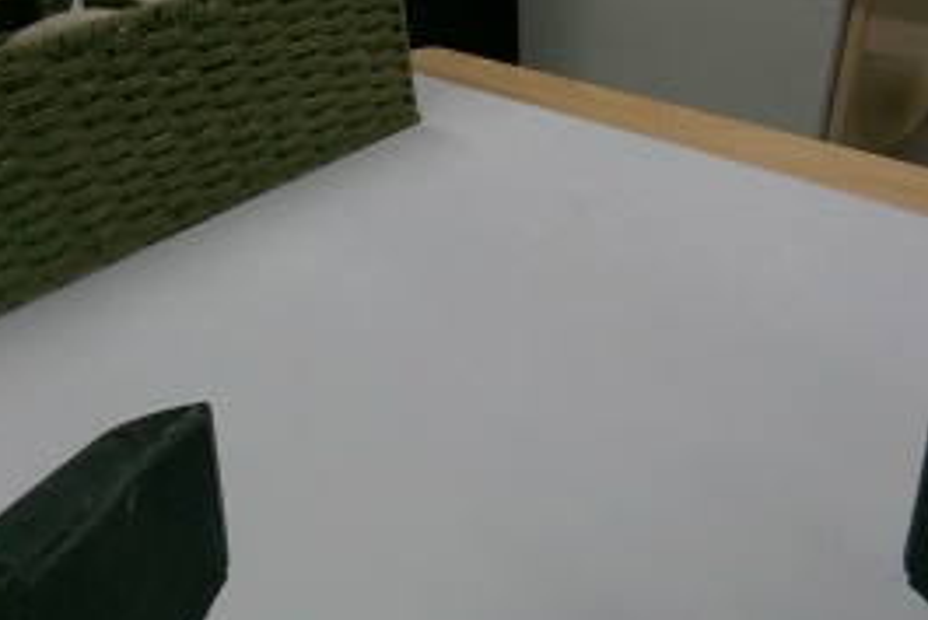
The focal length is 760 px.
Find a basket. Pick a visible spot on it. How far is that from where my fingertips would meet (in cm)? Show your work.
Where the fingertips would meet: pixel (556, 429), depth ≈ 11.2 cm
Basket: pixel (106, 159), depth ≈ 40.7 cm
Forward = object depth - fingertip depth = 40.7 - 11.2 = 29.5 cm
Right of the fingertips ≈ -21.8 cm
Down from the fingertips ≈ -12.8 cm
Distance = sqrt(forward^2 + right^2 + down^2) = sqrt(29.5^2 + (-21.8)^2 + (-12.8)^2) = 38.9 cm
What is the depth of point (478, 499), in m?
0.280
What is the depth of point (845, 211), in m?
0.404
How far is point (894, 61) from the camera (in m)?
1.483
